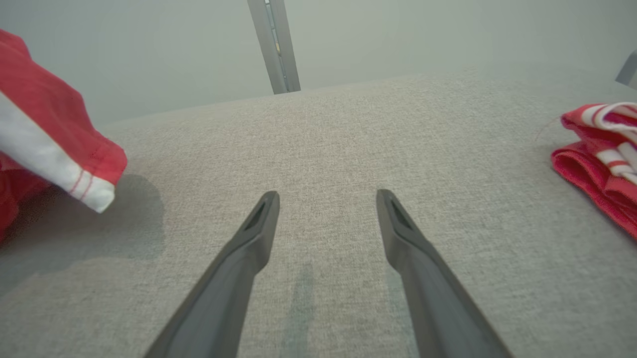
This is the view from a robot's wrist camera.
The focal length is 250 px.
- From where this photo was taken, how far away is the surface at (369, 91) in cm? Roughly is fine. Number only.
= 30
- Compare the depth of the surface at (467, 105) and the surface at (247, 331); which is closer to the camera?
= surface at (247, 331)
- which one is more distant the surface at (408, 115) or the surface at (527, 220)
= surface at (408, 115)
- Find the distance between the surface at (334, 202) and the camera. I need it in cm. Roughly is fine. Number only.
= 17
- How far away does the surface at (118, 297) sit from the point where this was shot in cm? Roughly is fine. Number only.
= 14
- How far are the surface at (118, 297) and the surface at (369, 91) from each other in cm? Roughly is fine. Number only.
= 30
